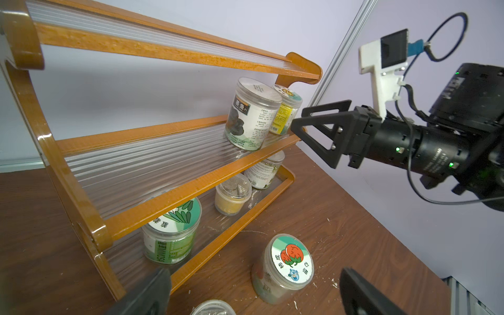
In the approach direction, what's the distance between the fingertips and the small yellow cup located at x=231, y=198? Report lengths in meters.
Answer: 0.229 meters.
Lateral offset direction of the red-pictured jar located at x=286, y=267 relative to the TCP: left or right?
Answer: Right.
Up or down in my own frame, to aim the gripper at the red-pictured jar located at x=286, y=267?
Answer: Down.
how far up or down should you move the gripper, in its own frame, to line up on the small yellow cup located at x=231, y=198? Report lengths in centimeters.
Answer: Down 12.6 centimeters.
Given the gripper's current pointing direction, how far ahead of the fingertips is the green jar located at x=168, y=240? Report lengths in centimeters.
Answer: 11.5 centimeters.
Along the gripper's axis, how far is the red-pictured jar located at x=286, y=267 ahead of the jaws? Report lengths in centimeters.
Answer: 11.8 centimeters.
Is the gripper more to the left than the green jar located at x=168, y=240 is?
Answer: No.
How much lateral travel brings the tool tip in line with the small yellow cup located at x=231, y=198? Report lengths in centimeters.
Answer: Left 4.1 centimeters.
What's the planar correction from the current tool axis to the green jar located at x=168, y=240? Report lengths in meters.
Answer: Left 0.116 meters, then down 0.107 meters.
